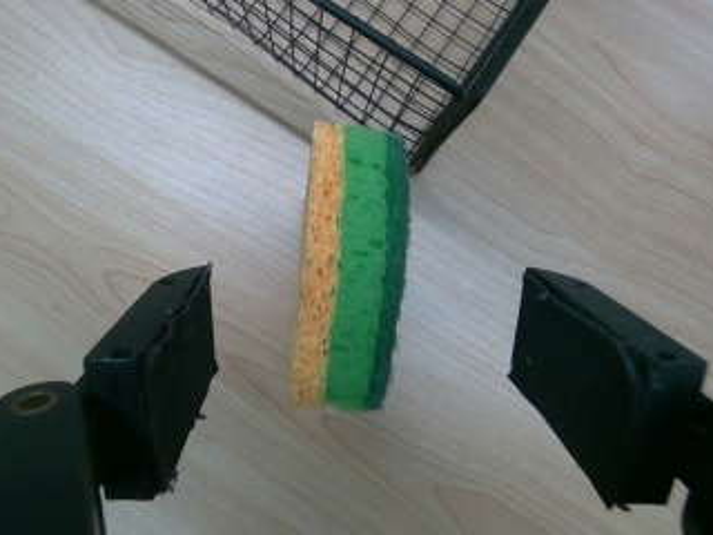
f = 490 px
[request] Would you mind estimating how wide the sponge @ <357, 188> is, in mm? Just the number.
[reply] 25
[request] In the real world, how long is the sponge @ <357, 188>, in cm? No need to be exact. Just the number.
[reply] 7
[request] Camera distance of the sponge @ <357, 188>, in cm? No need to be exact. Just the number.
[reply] 12
